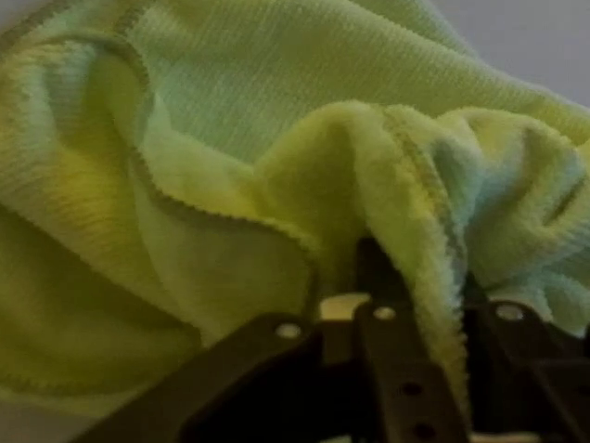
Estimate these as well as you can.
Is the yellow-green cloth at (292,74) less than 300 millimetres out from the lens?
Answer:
yes
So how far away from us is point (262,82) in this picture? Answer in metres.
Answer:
0.207 metres
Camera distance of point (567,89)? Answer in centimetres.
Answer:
25.6 centimetres
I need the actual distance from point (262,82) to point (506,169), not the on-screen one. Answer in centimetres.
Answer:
8.2 centimetres
